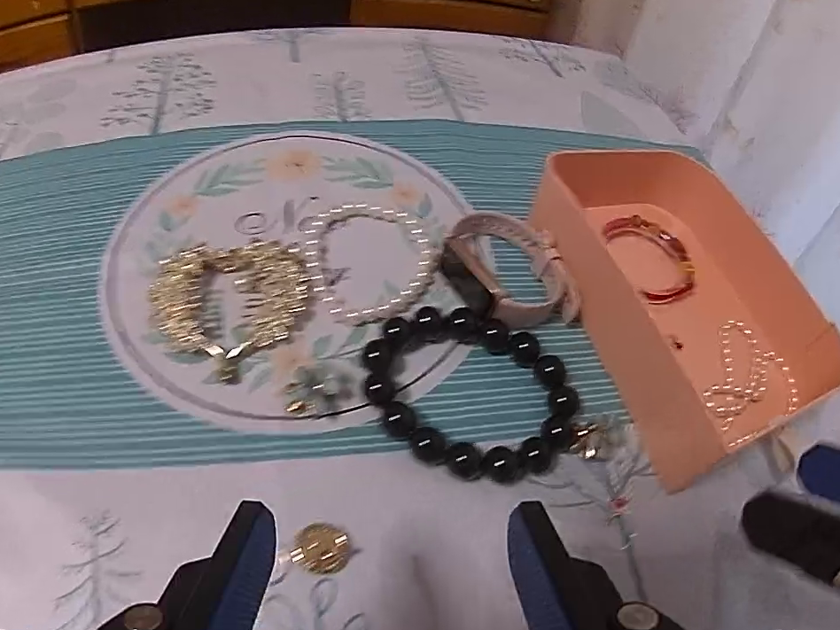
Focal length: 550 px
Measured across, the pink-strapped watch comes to 70 millimeters.
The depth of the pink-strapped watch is 248 millimeters.
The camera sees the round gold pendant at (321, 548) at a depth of 191 millimeters.
